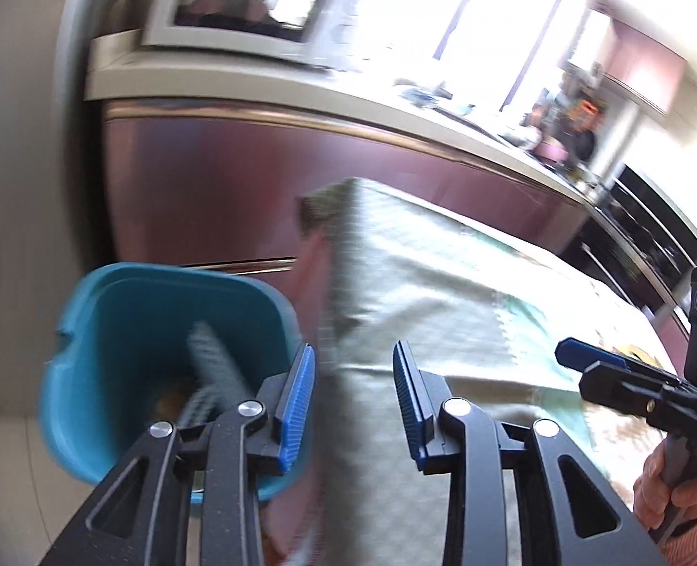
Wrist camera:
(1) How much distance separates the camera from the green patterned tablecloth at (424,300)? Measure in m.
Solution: 0.231 m.
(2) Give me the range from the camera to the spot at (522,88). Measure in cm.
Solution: 137.9 cm.
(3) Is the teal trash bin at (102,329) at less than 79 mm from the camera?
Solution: No.
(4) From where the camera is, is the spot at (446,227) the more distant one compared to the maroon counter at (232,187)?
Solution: No.
